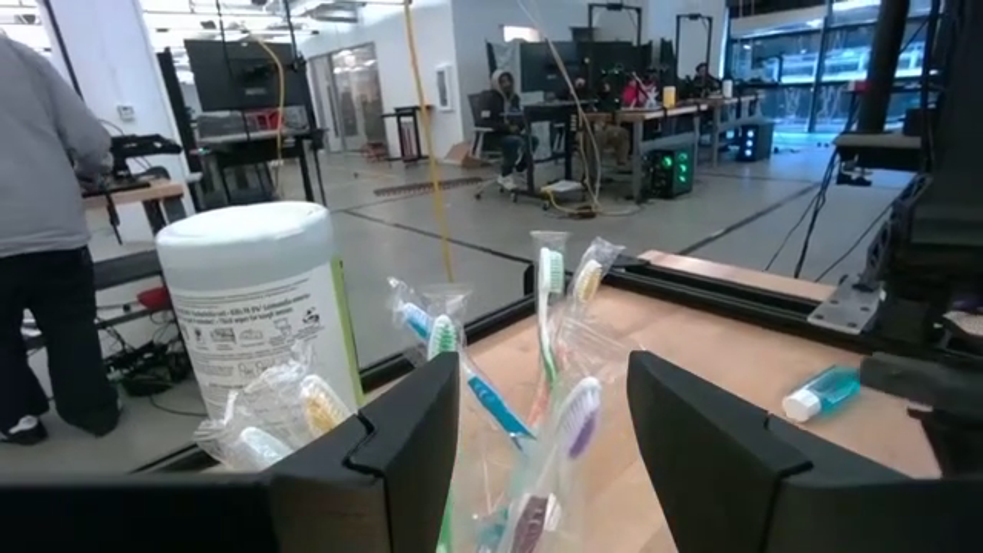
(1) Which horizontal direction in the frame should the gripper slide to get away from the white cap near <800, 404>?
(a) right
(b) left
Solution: b
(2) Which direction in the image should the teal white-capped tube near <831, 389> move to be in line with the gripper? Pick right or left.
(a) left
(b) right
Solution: a
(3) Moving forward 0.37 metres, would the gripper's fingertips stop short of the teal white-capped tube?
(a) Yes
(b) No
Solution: b
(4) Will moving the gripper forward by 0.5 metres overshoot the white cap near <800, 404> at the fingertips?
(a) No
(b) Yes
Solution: b
